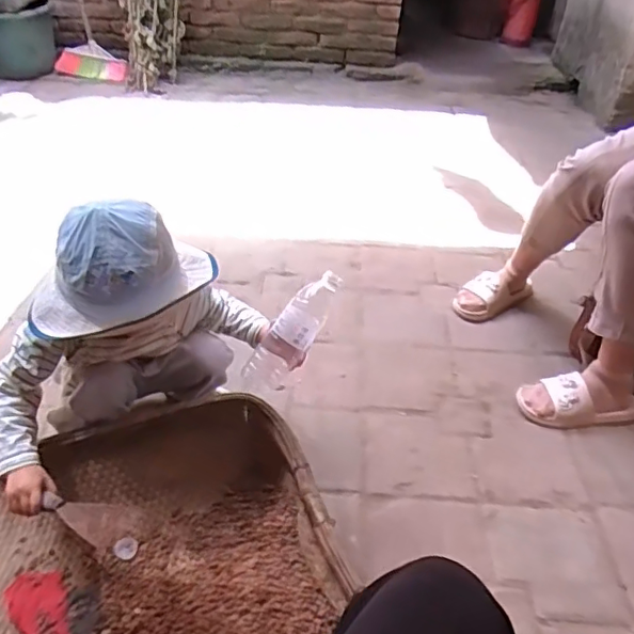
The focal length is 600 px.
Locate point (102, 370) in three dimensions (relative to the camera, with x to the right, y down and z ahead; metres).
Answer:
(-0.343, 0.086, 0.969)

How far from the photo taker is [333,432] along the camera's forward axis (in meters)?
1.204

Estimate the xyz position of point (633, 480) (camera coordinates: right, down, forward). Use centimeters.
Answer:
(60.8, 31.5, 116.0)

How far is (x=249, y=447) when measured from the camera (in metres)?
1.034

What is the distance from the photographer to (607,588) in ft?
3.157

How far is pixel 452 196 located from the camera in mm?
2152

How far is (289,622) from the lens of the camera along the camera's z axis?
34.76 inches

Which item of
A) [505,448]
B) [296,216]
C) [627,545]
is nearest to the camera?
[627,545]

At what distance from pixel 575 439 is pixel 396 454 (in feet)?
1.234

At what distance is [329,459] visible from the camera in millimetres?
1144

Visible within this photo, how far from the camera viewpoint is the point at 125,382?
99.4 centimetres

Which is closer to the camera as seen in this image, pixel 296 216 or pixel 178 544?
pixel 178 544

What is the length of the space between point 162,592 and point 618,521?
0.779 meters

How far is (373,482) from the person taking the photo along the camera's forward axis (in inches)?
43.74

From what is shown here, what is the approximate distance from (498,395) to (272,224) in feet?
3.259

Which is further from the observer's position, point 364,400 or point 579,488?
point 364,400

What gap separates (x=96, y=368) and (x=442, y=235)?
1345mm

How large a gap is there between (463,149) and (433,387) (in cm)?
137.1

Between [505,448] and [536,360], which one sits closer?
[505,448]

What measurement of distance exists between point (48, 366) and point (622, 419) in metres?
1.121

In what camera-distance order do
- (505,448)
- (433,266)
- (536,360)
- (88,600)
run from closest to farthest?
(88,600) → (505,448) → (536,360) → (433,266)

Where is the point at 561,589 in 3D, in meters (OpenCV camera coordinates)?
(0.383, 0.427, 0.945)

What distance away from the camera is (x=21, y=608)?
86.9cm
